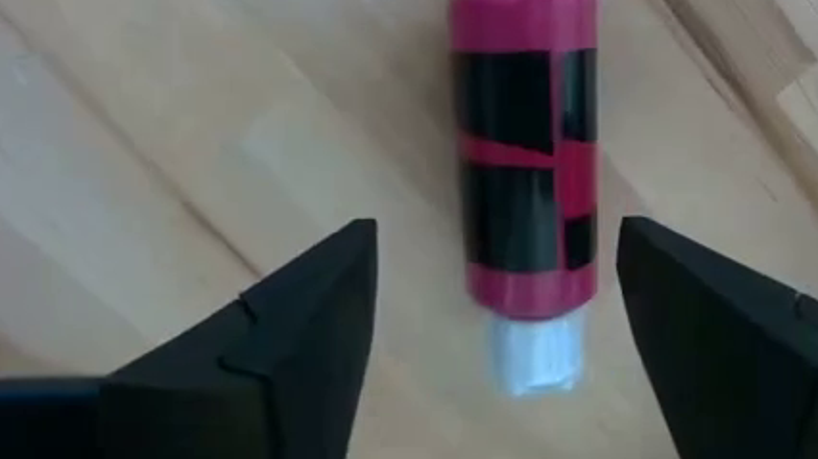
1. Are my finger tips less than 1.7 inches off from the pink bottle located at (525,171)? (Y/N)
Y
